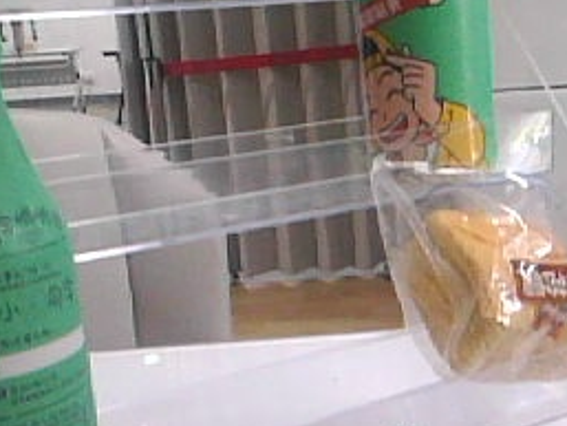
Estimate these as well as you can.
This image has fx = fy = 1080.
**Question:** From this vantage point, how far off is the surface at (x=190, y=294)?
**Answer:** approx. 1718 mm

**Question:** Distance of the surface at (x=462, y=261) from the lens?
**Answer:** approx. 459 mm

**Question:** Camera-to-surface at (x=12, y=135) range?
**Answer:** approx. 372 mm

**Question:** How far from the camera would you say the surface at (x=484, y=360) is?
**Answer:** approx. 448 mm

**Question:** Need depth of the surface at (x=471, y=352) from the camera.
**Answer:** approx. 450 mm

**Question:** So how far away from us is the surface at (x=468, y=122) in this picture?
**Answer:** approx. 515 mm

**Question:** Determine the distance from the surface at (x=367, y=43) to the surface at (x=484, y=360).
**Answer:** approx. 169 mm

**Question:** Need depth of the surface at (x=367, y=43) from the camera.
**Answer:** approx. 526 mm

